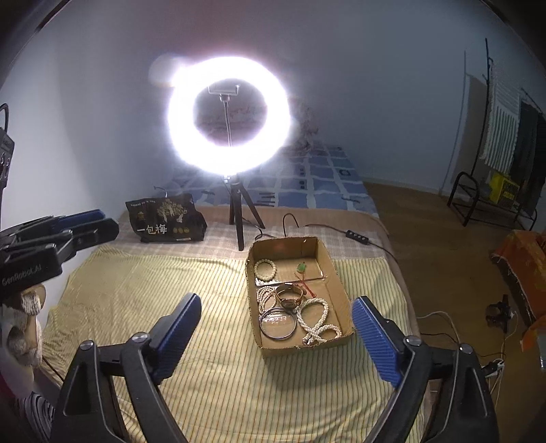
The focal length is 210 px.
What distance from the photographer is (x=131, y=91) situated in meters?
0.572

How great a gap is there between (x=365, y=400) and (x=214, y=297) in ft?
1.228

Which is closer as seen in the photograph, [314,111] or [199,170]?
[199,170]

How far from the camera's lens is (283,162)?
3.750ft

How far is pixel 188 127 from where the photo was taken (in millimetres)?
405

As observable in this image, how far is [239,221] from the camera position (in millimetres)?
553

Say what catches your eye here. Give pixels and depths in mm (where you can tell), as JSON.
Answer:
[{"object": "watch", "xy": [290, 296], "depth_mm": 435}, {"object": "ring light", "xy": [229, 116]}, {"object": "cardboard box", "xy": [333, 269], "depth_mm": 425}, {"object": "bangle", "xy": [278, 323]}, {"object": "long bead necklace", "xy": [319, 322]}, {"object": "small bead bracelet", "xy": [265, 268]}]

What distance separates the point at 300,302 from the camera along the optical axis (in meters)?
0.406

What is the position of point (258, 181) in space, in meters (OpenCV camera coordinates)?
(-0.073, -0.254, 0.948)

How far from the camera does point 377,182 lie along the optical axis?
1717 millimetres

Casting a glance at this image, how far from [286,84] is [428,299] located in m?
1.679

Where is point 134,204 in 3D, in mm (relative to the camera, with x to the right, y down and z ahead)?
(-415, -95, 518)

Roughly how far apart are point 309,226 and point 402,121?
1.509m

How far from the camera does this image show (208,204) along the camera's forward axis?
77.5cm

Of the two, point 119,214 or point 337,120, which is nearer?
point 119,214

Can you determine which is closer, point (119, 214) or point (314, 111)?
point (119, 214)

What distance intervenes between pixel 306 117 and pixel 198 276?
1.032 m

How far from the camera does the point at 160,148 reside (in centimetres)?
89.9
